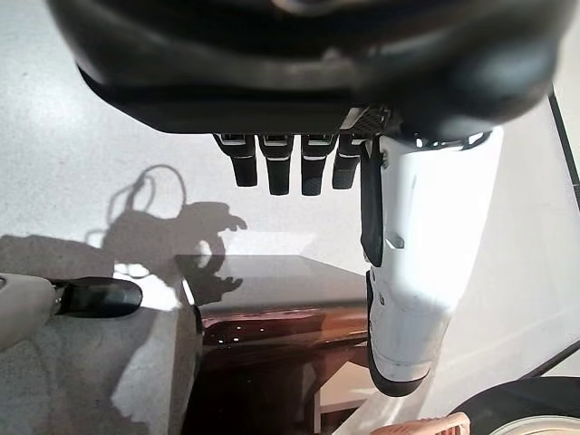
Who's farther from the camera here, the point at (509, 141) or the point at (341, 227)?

point at (509, 141)

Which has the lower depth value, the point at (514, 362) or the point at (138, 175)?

point at (138, 175)

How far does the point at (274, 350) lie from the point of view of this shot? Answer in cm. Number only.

24.0

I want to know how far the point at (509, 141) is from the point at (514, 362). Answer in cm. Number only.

78.9

